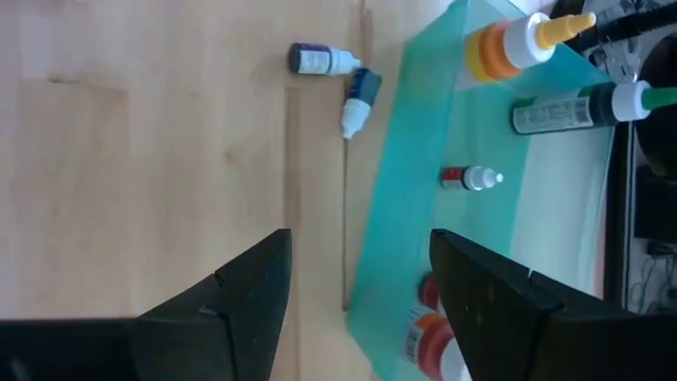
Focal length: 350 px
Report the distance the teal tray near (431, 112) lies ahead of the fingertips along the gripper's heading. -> Something like 123 mm.
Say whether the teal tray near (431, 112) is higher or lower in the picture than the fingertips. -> The teal tray near (431, 112) is higher in the picture.
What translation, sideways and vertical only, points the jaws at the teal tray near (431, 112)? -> Roughly 48 mm to the right and 25 mm up.
